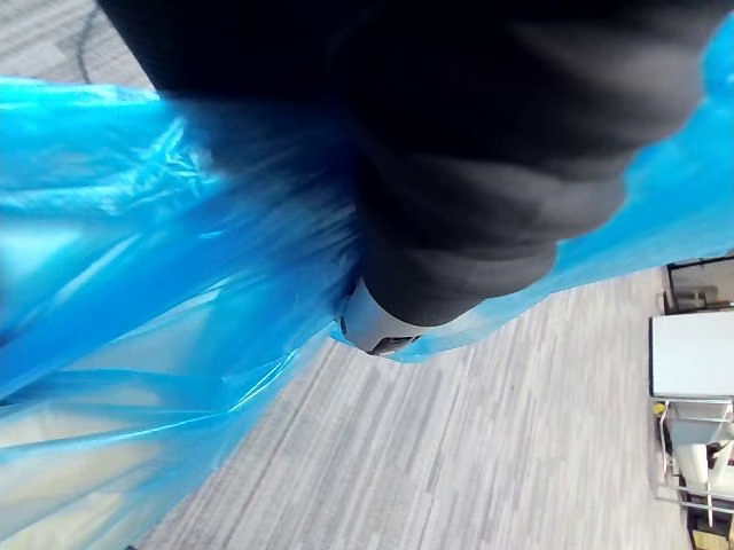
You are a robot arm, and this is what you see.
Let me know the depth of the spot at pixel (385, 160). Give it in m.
0.069 m
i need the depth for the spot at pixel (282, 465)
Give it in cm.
65.8 cm
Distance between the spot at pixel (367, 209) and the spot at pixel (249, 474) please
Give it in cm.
67.1 cm
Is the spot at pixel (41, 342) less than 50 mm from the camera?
nope
